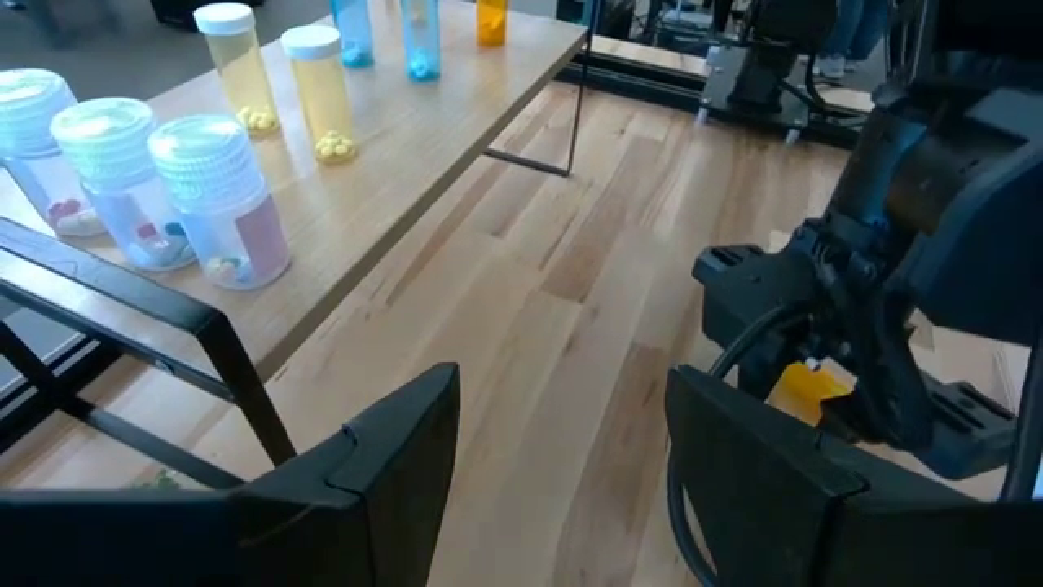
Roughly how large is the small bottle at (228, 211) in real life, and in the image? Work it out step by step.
Real size: about 6.5 cm
Opposite edges: (187, 117), (261, 286)
Size in the image = sqrt((261 - 187)^2 + (286 - 117)^2) = 184 px
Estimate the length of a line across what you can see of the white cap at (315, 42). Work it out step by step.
Real size: about 2.5 cm
Opposite edges: (282, 42), (339, 42)
Size in the image = 339 - 282 = 57 px
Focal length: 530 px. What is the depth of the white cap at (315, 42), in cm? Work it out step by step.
Depth = focal length * real size / size in the image = 530 * 2.5 / 57 = 23.2 cm
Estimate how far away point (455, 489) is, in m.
0.308
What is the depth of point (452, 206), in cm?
49.9
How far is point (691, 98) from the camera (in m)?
0.653
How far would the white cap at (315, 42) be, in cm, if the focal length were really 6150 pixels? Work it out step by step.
Depth = focal length * real size / size in the image = 6150 * 2.5 / 57 = 269.7 cm
